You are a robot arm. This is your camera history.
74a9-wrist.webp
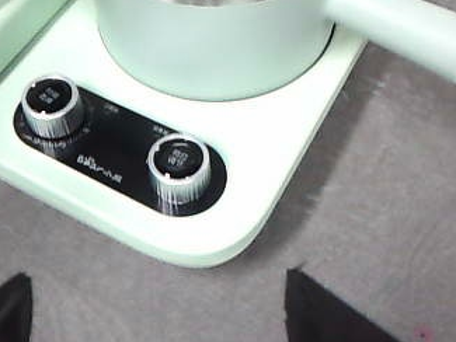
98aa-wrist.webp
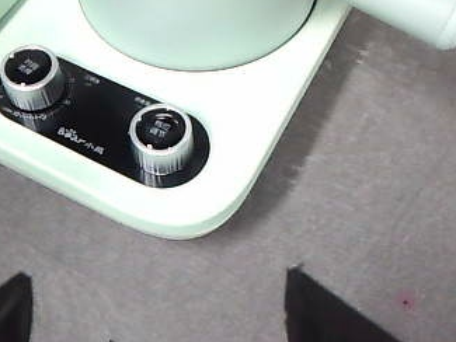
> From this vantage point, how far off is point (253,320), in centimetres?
Approximately 35.7 cm
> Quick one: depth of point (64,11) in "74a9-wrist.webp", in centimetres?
Approximately 41.0 cm
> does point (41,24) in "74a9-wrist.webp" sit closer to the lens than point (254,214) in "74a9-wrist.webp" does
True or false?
False
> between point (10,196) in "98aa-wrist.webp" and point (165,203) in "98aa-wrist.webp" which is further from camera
Point (10,196) in "98aa-wrist.webp"
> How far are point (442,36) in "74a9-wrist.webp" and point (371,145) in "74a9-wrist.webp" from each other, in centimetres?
Approximately 12.0 cm
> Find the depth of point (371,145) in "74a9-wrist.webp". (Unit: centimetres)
Approximately 43.1 cm
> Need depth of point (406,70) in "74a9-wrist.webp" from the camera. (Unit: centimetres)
Approximately 46.4 cm
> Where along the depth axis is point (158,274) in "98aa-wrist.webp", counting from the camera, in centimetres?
Approximately 36.6 cm
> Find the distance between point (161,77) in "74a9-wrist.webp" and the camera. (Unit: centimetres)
Approximately 36.7 cm
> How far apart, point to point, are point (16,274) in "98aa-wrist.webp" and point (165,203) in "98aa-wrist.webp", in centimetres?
Approximately 10.6 cm
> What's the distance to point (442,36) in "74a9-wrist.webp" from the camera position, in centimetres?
Approximately 32.2 cm
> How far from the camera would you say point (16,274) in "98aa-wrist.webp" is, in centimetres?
Approximately 36.1 cm
